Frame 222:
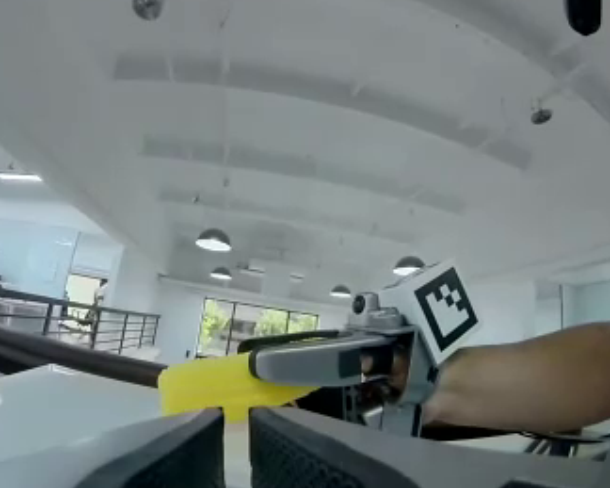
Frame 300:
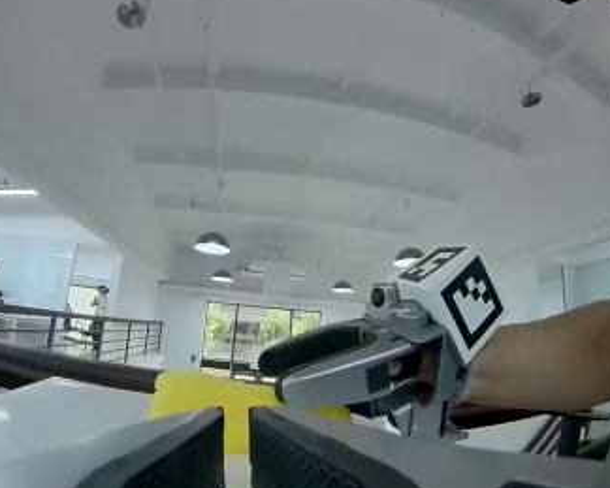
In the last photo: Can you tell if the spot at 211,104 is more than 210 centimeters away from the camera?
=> Yes
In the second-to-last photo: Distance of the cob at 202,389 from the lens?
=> The distance between the lens and the cob at 202,389 is 18 centimeters.
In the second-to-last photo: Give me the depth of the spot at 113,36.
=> Seen from the camera, the spot at 113,36 lies at a depth of 219 centimeters.
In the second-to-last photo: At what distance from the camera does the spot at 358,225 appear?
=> The spot at 358,225 lies at roughly 570 centimeters from the camera.
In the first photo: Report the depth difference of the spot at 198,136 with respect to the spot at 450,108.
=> Taking the spot at 450,108 as the reference, the spot at 198,136 is farther away by 55 centimeters.
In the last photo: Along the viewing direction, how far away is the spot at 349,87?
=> The spot at 349,87 sits 319 centimeters from the camera.
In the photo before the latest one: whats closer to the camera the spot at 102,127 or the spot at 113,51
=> Of the spot at 113,51 and the spot at 102,127, the one nearer the lens is the spot at 113,51.
